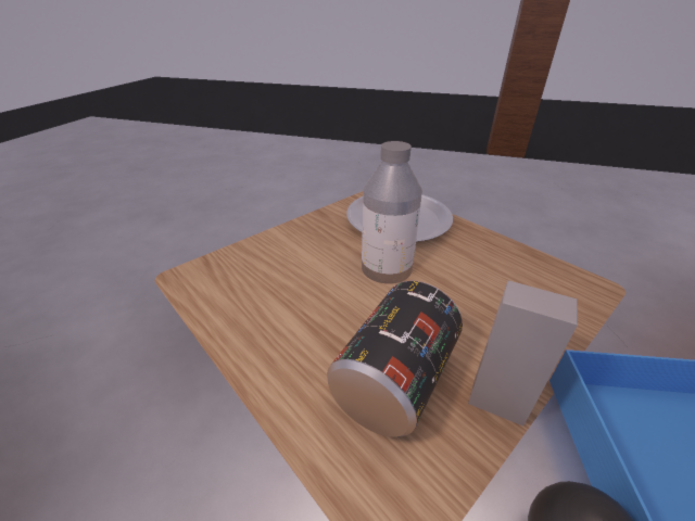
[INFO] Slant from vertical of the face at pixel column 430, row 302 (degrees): 74 degrees
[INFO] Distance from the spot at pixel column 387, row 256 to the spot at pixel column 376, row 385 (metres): 0.19 m
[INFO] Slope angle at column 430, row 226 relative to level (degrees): 1 degree
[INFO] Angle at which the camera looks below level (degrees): 36 degrees
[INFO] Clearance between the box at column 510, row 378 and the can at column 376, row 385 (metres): 0.02 m
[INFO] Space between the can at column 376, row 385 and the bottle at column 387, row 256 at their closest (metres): 0.07 m
